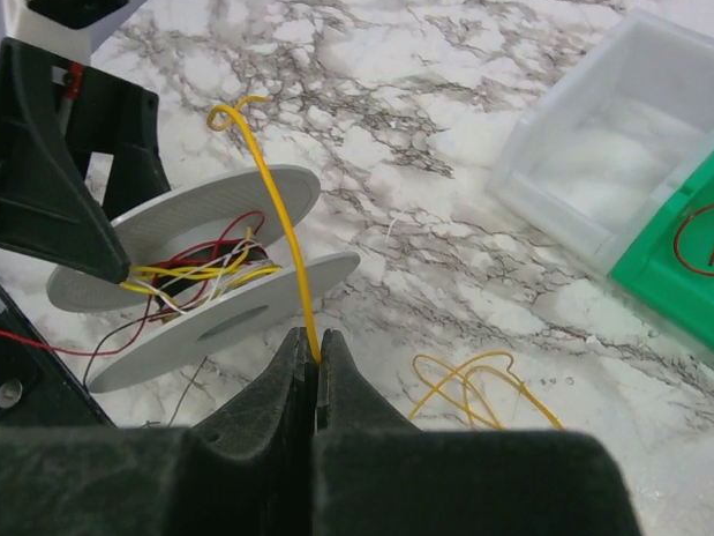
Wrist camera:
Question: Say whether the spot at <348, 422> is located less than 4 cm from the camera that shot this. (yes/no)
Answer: No

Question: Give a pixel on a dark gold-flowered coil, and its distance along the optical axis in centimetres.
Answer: Not in frame

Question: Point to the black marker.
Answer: Can't see any black marker

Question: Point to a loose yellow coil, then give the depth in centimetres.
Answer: <475, 381>, 40 cm

